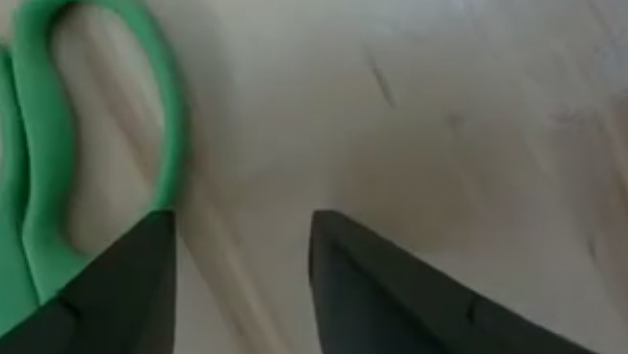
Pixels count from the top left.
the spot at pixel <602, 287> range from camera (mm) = 114
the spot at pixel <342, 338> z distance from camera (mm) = 94
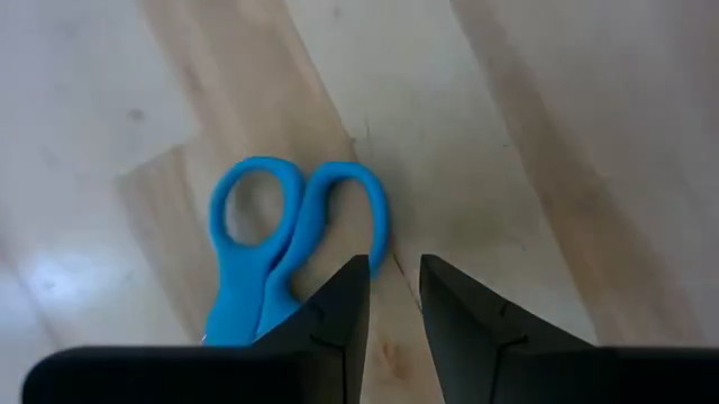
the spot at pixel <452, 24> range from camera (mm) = 108
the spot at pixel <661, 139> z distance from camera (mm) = 105
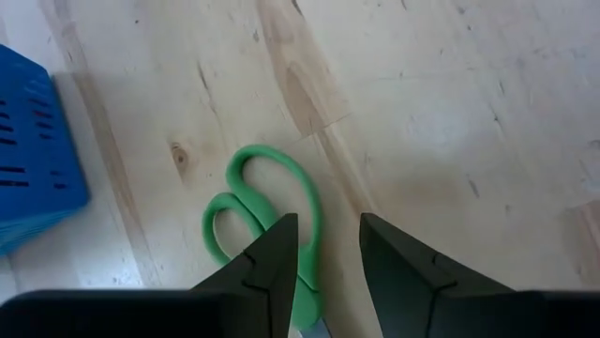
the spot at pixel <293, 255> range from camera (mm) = 86
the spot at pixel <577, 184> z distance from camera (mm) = 101
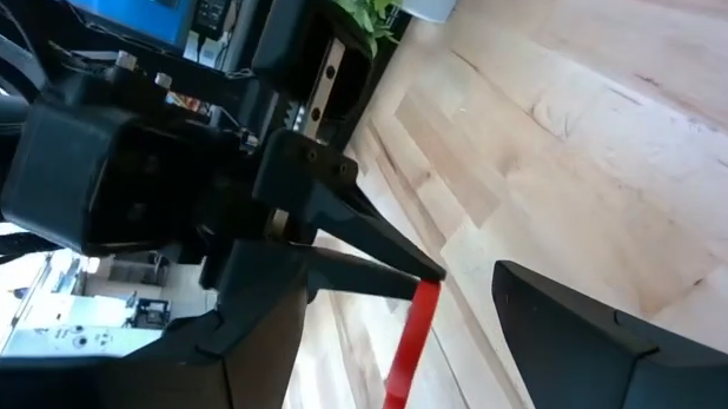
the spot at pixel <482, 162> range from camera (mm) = 315
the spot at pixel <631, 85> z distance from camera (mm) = 220
